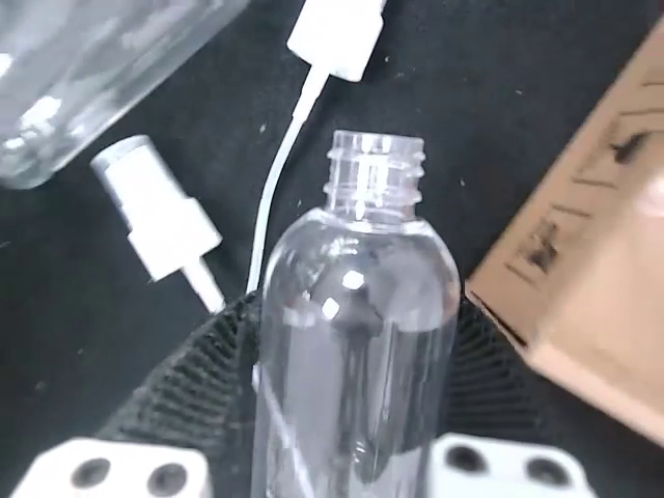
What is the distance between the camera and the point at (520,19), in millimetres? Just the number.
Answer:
146
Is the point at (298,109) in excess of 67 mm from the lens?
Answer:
Yes.
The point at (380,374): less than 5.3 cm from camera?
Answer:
No.
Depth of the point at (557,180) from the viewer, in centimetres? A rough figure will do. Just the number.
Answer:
15
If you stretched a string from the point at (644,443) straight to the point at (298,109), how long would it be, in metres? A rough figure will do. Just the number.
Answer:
0.18
